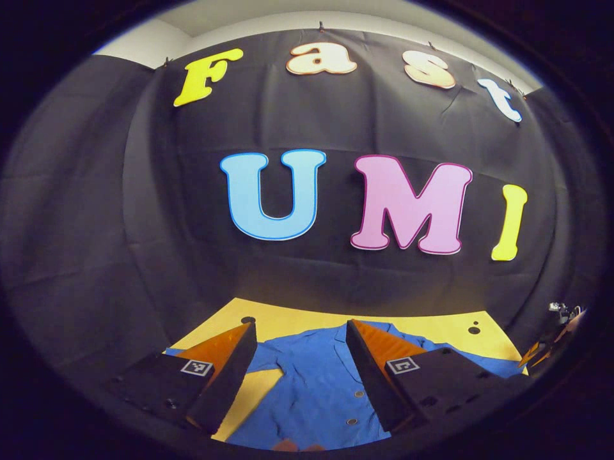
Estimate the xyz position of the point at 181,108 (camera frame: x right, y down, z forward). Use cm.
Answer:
(-51.2, -58.2, 58.9)

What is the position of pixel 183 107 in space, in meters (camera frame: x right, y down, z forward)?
(-0.505, -0.587, 0.587)

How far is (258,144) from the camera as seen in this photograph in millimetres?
583

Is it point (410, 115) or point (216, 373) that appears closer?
point (216, 373)

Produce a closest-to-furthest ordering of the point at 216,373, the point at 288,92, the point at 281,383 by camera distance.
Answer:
the point at 216,373, the point at 281,383, the point at 288,92

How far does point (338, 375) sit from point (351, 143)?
0.743 m

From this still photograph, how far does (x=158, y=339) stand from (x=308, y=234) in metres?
0.876

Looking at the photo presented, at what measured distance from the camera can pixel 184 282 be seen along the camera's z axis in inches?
30.75

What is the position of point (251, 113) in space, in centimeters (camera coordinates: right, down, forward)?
(-17.8, -44.1, 55.8)

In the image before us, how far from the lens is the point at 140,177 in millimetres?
606

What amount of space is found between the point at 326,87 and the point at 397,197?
1.504 feet

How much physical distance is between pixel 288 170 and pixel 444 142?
516 mm

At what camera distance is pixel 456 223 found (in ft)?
1.694

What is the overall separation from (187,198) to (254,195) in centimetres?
30.2

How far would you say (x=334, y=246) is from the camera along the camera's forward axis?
644 mm

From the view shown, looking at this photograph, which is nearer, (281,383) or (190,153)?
(281,383)

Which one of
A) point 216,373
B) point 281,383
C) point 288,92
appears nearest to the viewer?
point 216,373

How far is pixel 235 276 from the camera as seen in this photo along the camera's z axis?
0.757 metres

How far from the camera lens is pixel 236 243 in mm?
708

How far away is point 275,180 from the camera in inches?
23.93

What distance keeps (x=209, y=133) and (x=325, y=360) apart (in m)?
0.924

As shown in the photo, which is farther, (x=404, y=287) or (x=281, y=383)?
(x=404, y=287)

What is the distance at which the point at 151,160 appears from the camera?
62.9 cm
